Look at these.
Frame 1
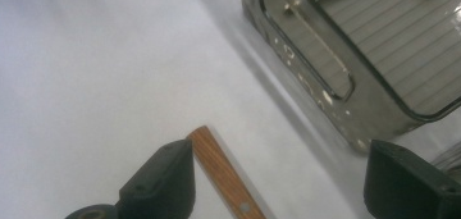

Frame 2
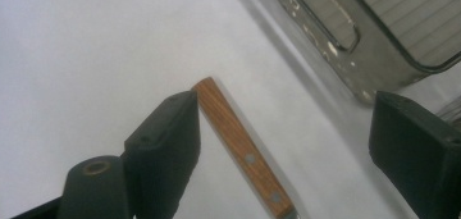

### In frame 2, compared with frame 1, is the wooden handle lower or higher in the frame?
Higher

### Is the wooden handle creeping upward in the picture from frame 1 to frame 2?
Yes

